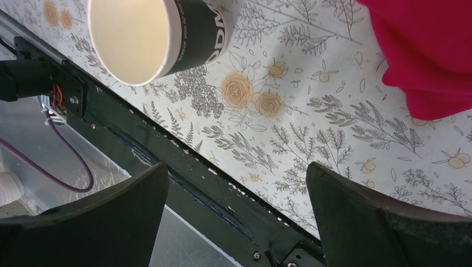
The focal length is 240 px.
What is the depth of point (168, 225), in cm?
42.2
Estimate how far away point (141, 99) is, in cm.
35.7
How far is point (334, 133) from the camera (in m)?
0.245
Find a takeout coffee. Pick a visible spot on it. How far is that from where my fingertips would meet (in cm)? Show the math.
Where the fingertips would meet: pixel (236, 165), depth ≈ 14.9 cm
Takeout coffee: pixel (158, 37), depth ≈ 17.7 cm
Ahead = object depth - fingertip depth = 17.7 - 14.9 = 2.8 cm
Right of the fingertips ≈ -5.8 cm
Down from the fingertips ≈ -9.1 cm
Straight-line distance = √(ahead² + right² + down²) = √(2.8² + (-5.8)² + (-9.1)²) = 11.1 cm
